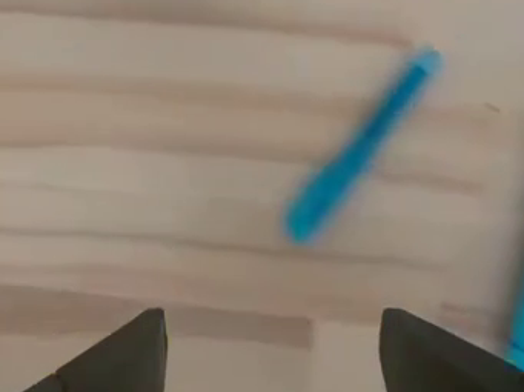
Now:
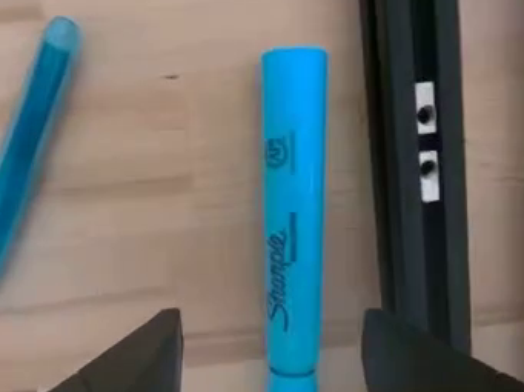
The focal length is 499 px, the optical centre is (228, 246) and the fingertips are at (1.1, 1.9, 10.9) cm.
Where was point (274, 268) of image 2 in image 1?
out of view
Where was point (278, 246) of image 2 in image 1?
out of view
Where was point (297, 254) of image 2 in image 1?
out of view
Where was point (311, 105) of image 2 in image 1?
out of view
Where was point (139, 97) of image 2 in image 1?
[464, 117]
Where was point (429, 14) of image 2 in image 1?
out of view
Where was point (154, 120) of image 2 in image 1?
[470, 136]
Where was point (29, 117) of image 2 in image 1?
[388, 117]
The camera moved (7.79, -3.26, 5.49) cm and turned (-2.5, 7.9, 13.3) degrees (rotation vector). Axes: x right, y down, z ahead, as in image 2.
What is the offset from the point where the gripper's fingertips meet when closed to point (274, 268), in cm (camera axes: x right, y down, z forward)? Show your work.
Same point in image 1: out of view, so can't triangulate
Estimated depth ≈ 14.6 cm
Right of the camera = (x − centre x) × depth ÷ focal length = (274 − 228) × 14.6 ÷ 499 = 1.3 cm
Down from the camera = (y − centre y) × depth ÷ focal length = (268 − 246) × 14.6 ÷ 499 = 0.6 cm
Offset = (right, down, depth) − fingertips = (1.3, 0.6, 14.6) − (1.1, 1.9, 10.9) = (0.2, -1.3, 3.7) cm
Between the fingers? no
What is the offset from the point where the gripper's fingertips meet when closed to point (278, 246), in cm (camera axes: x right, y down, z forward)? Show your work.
Same point in image 1: out of view, so can't triangulate
Estimated depth ≈ 14.5 cm
Right of the camera = (x − centre x) × depth ÷ focal length = (278 − 228) × 14.5 ÷ 499 = 1.5 cm
Down from the camera = (y − centre y) × depth ÷ focal length = (246 − 246) × 14.5 ÷ 499 = 0.0 cm
Offset = (right, down, depth) − fingertips = (1.5, 0.0, 14.5) − (1.1, 1.9, 10.9) = (0.4, -1.9, 3.6) cm
Between the fingers? no
